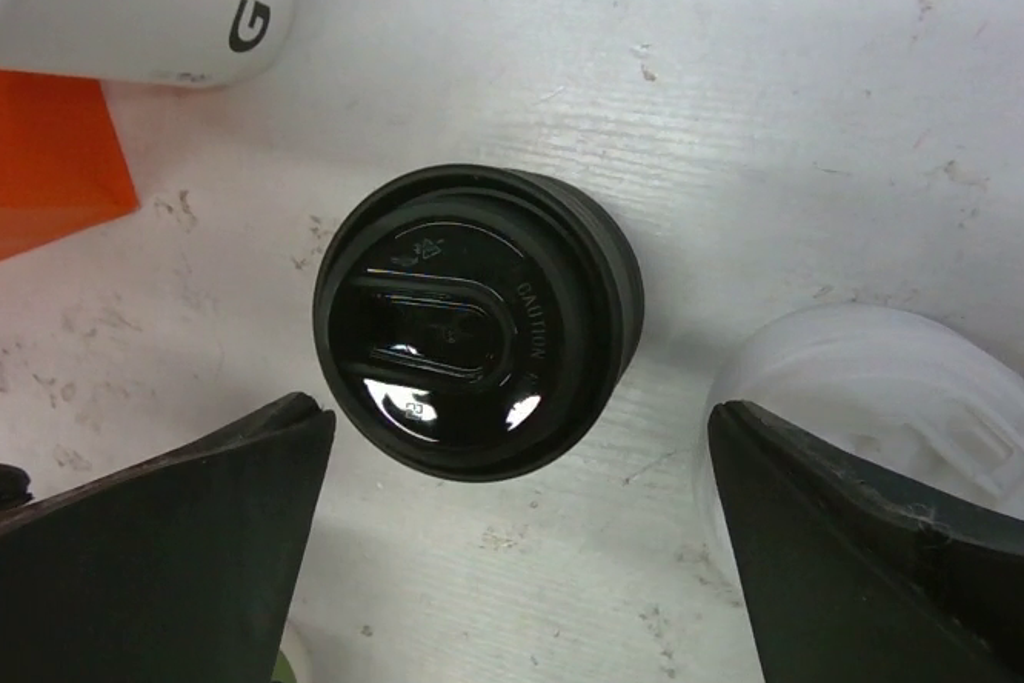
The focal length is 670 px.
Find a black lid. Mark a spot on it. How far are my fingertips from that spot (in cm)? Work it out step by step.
Where the fingertips would meet: pixel (516, 411), depth ≈ 14.9 cm
Black lid: pixel (465, 299), depth ≈ 17.0 cm
Ahead = object depth - fingertip depth = 17.0 - 14.9 = 2.1 cm
Right of the fingertips ≈ -1.4 cm
Down from the fingertips ≈ -2.6 cm
Distance = sqrt(ahead^2 + right^2 + down^2) = sqrt(2.1^2 + (-1.4)^2 + (-2.6)^2) = 3.6 cm
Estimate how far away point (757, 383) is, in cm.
17.3
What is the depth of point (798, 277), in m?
0.209
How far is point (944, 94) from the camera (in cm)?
19.0
